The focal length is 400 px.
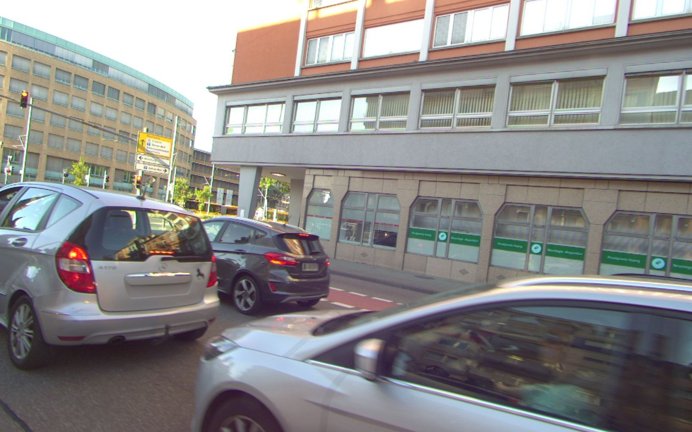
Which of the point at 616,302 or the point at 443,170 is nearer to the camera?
the point at 616,302

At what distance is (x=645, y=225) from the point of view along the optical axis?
12.6 m

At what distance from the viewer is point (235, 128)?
2252cm

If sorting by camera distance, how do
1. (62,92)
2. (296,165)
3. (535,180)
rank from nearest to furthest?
(535,180)
(296,165)
(62,92)

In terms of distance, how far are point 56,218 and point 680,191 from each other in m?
14.9

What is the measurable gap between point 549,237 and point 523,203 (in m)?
1.47

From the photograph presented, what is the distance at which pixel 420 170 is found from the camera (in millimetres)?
16008

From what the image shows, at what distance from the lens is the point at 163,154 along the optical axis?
91.2 feet

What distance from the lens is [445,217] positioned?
51.2 ft

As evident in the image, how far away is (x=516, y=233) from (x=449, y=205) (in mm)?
2791

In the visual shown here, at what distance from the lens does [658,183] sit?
12.0m

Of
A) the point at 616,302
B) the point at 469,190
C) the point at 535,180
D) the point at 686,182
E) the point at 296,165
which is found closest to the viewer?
the point at 616,302

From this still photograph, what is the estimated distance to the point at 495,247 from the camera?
14525mm

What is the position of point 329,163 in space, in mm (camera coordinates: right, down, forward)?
(-759, -2269, 18378)

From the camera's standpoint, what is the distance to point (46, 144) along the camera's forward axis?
67826mm

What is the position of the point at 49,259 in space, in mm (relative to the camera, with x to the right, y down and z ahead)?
(-2445, 347, 3344)

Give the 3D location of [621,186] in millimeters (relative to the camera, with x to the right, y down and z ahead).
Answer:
(8690, -898, 12506)

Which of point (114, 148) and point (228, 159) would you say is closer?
point (228, 159)

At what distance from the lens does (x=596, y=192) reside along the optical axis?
12862 millimetres

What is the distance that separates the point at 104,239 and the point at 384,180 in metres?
14.1

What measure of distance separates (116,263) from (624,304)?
12.1ft

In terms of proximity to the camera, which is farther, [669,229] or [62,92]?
[62,92]

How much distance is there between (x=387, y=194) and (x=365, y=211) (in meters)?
1.25
